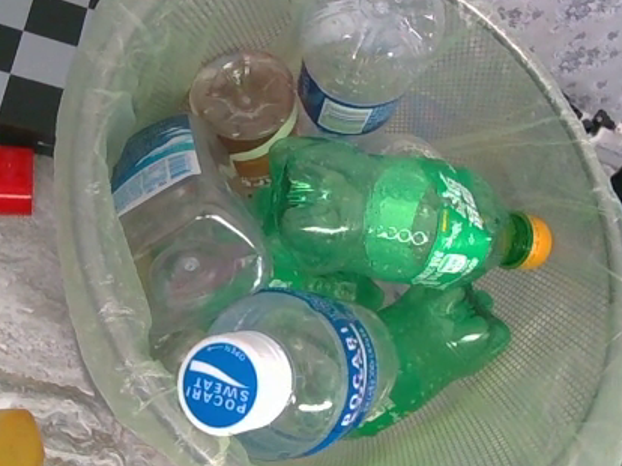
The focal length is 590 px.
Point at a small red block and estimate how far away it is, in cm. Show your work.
Position in the image: (8, 178)
Edge pixels: (8, 213), (10, 146)
Span in pixels = sqrt((10 - 8)^2 + (213 - 146)^2) = 67 px
Actual span: about 5.1 cm
Distance = focal length * actual span / span in pixels = 590 * 5.1 / 67 = 44.9 cm
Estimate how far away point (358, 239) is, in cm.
25.8
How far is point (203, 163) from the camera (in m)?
0.229
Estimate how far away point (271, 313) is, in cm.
21.1
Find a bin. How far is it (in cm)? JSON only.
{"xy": [559, 460], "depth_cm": 23.6}
